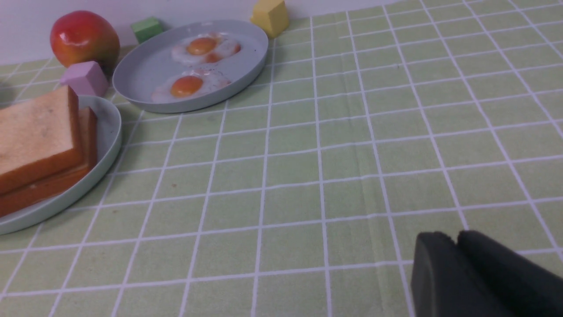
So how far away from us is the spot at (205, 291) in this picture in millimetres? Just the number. 270
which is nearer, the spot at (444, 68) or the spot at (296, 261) spot at (296, 261)
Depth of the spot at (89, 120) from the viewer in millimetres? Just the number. 412
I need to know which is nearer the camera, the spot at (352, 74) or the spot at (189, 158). spot at (189, 158)
